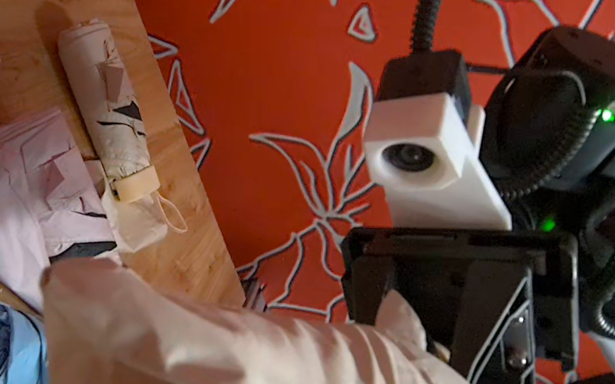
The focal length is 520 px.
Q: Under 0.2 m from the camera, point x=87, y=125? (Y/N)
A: N.
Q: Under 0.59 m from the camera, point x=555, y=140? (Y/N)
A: Y.
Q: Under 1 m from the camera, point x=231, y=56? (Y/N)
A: Y.
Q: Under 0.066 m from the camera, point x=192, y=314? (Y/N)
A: N.
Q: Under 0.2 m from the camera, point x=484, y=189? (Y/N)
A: N.
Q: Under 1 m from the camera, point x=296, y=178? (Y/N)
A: Y.
